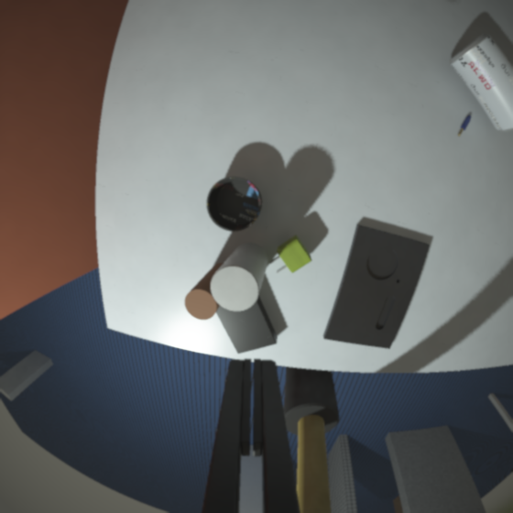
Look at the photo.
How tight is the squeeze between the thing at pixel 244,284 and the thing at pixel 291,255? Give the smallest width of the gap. 0.003 m
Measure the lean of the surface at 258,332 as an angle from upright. 90 deg
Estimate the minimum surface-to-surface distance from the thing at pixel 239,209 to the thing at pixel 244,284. 0.019 m
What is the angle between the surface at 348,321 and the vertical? 90 deg
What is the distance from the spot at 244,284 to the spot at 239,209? 0.102 m
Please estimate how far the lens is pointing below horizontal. 73 deg
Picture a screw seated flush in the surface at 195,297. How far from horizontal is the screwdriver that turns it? 90 deg
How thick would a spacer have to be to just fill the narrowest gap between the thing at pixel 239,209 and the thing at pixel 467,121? 0.259 m
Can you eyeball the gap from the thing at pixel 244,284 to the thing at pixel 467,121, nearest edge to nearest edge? 0.285 m
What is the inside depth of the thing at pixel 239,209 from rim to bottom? 0.027 m
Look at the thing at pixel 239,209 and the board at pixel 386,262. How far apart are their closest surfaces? 0.108 m
